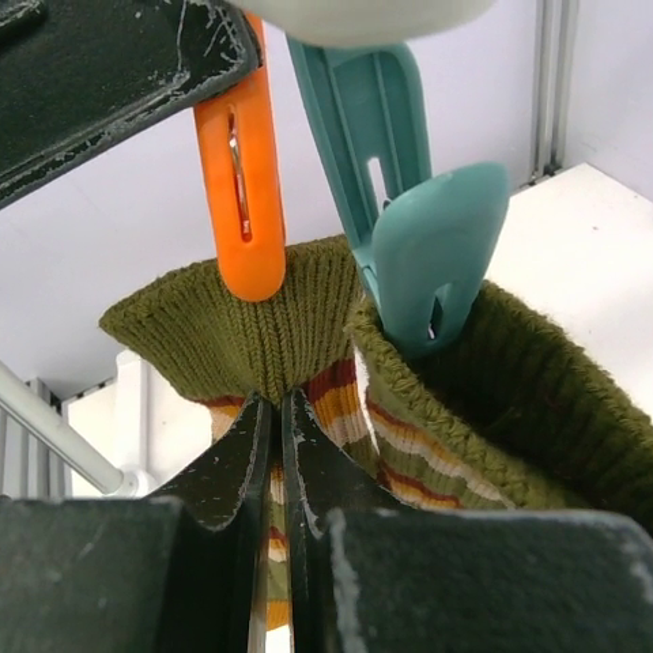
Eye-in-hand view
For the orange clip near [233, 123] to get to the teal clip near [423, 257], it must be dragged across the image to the right.
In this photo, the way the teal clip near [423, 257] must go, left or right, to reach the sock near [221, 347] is left.
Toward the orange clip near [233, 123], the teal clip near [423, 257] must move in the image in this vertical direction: up.
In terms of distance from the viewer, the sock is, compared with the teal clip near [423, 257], farther.
